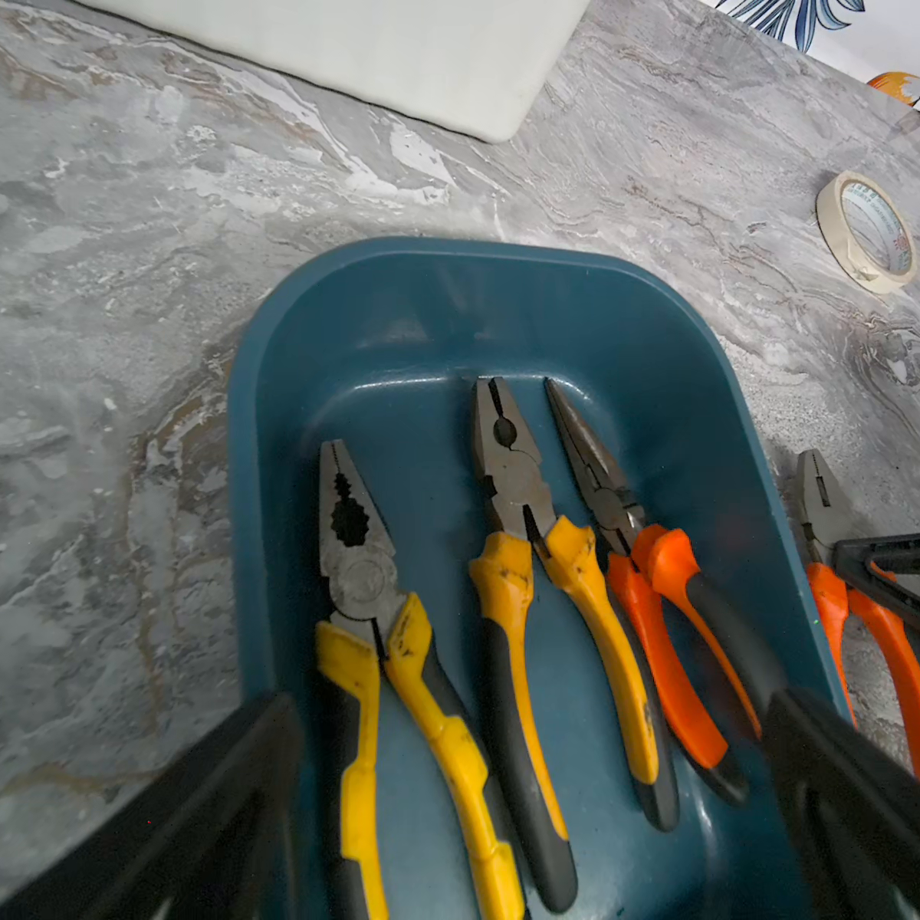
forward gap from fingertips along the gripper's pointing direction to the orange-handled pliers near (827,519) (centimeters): 15.7
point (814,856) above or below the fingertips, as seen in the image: below
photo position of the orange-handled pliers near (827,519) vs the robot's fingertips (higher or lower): higher
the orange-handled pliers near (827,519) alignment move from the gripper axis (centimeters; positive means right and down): 15.3, 7.0
